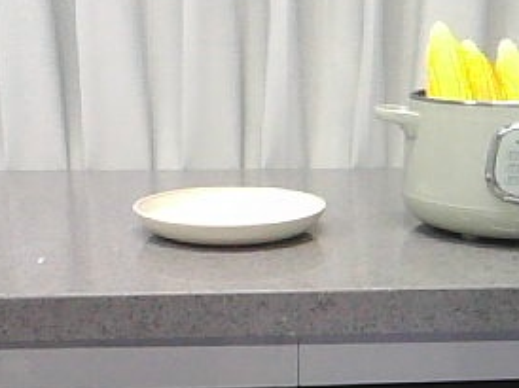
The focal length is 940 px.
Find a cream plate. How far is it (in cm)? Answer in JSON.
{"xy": [205, 205], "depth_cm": 101.3}
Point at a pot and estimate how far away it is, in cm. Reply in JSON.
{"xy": [495, 169], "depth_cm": 84.6}
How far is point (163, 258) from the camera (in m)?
0.85
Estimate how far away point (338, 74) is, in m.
1.33
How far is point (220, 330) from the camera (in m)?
0.76
